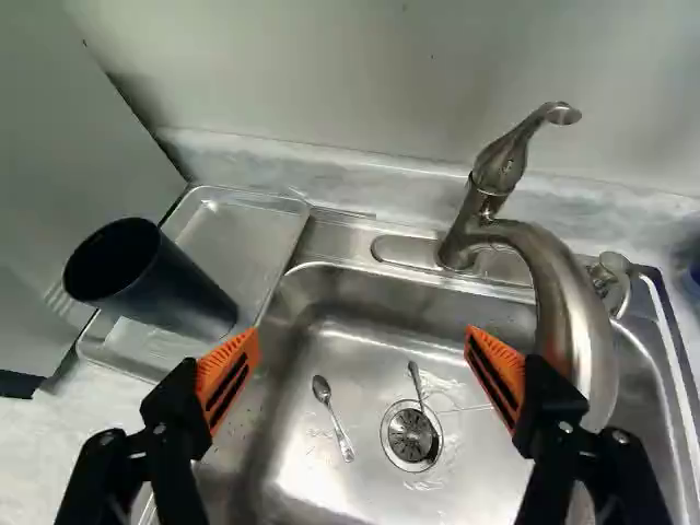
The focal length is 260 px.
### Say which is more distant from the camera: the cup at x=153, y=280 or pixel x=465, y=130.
That would be pixel x=465, y=130.

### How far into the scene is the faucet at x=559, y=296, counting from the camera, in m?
0.166 metres or so.

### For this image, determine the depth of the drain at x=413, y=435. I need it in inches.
That's 19.0 inches.

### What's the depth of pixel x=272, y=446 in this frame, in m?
I'd estimate 0.461 metres.

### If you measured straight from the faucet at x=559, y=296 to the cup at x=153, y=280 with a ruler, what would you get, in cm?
Around 31.7 centimetres.

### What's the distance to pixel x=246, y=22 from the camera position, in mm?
293 millimetres.

